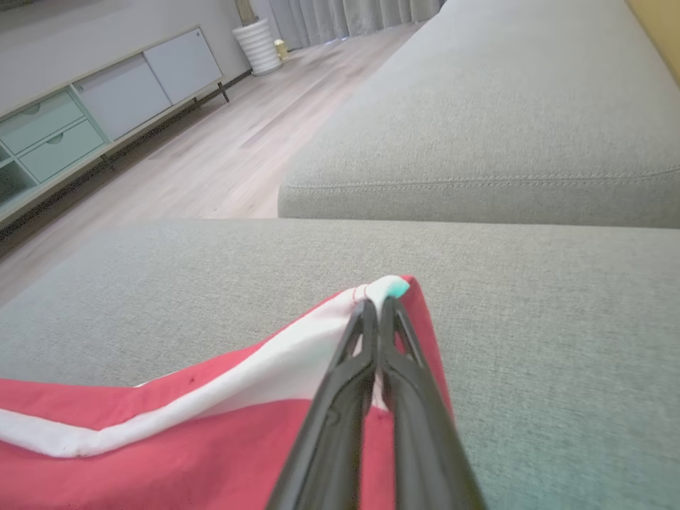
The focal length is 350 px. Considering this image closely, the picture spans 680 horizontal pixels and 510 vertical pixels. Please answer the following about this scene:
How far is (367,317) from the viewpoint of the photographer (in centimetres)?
9.5

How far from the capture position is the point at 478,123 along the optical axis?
433 mm

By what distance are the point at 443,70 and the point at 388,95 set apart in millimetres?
103

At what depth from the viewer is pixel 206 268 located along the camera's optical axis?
0.339 meters

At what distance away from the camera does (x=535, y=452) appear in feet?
0.423

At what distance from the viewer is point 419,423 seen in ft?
0.199

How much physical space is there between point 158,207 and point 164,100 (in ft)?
3.718

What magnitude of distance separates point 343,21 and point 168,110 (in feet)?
6.659

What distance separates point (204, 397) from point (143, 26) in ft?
10.323

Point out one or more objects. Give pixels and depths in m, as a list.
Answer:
- wooden floor [205,163]: 1.842 m
- low sideboard [28,149]: 1.801 m

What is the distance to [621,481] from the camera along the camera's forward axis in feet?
0.367

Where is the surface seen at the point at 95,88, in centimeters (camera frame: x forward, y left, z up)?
(202.2, 129.7, 88.3)

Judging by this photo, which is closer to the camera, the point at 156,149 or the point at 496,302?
the point at 496,302

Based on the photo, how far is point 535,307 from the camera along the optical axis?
186 mm

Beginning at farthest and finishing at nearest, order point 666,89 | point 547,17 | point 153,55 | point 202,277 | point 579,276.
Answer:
1. point 153,55
2. point 547,17
3. point 666,89
4. point 202,277
5. point 579,276

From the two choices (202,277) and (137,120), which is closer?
(202,277)

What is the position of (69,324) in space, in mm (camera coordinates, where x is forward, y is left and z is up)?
(338, 249, -65)

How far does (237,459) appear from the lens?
5.61 inches
